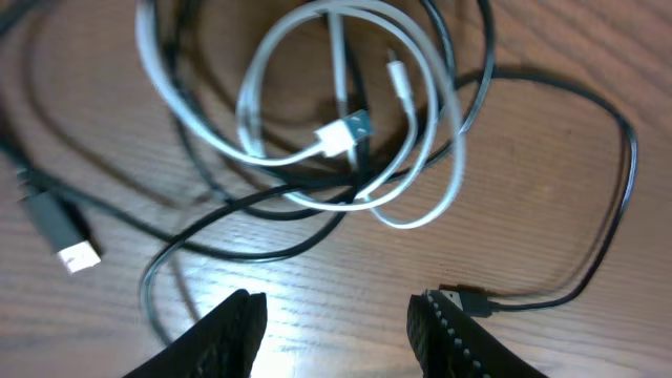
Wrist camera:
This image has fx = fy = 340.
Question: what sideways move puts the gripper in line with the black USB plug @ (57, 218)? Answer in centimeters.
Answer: 12.6 left

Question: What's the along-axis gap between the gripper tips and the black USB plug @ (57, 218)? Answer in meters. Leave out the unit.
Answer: 0.059

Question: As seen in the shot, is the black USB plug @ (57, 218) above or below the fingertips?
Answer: above

